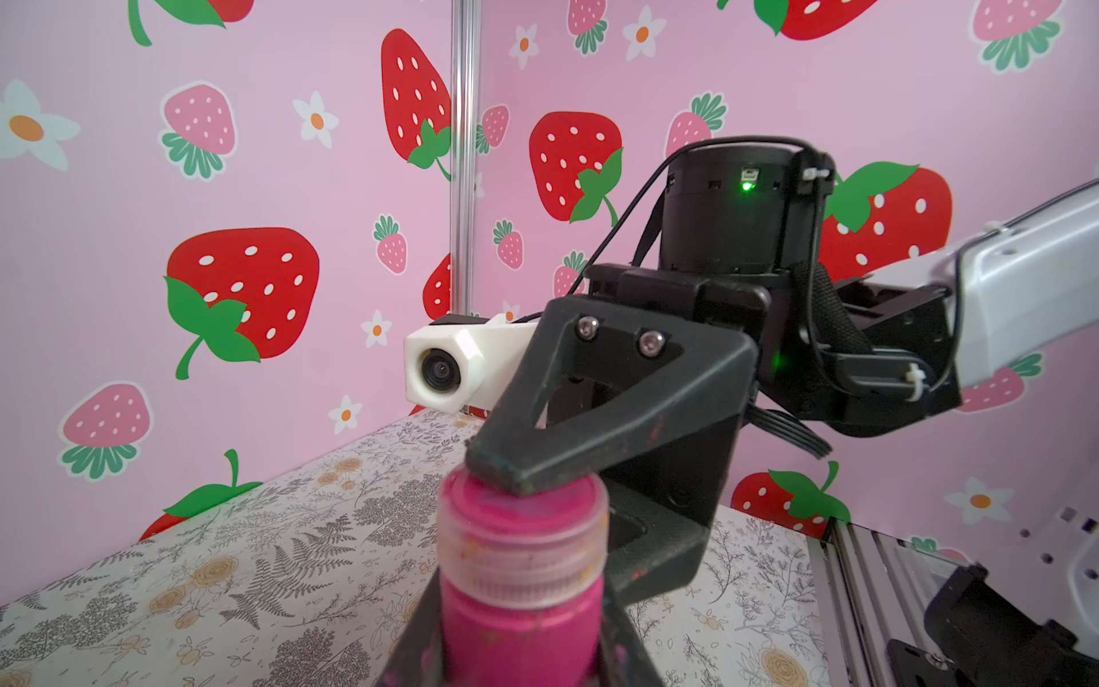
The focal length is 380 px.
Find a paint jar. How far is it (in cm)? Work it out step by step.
Location: (521, 549)
Edges: (440, 576), (602, 576)
Size in pixels = 602 - 440 = 162 px
Physical size: about 3.0 cm
Depth = focal length * physical size / size in pixels = 380 * 3.0 / 162 = 7.0 cm
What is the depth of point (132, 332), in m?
0.430
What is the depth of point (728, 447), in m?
0.115
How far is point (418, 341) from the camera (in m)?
0.153
